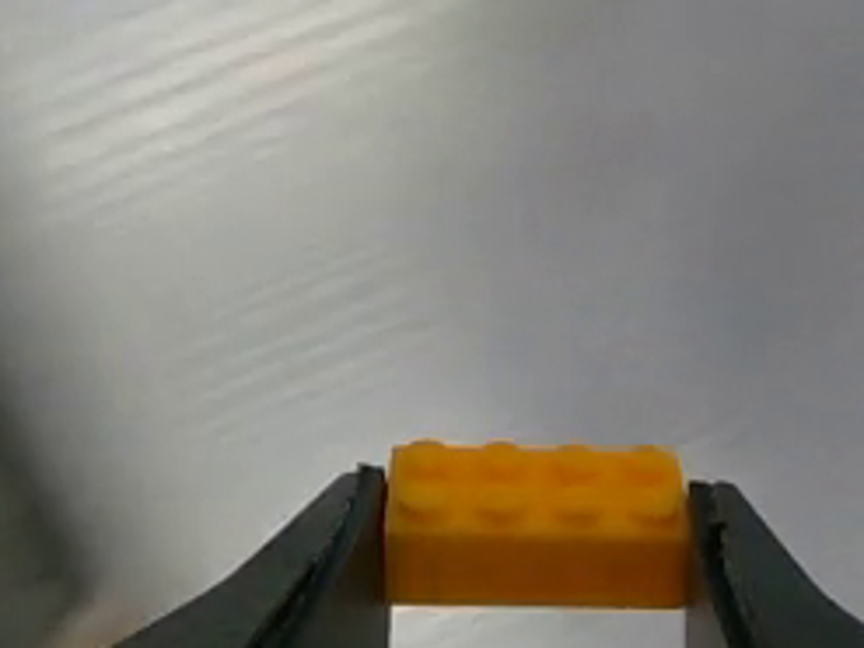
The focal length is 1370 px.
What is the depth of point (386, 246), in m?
0.271
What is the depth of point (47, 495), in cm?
28.0
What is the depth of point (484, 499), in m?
0.140
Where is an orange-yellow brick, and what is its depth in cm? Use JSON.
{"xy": [501, 523], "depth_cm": 13.9}
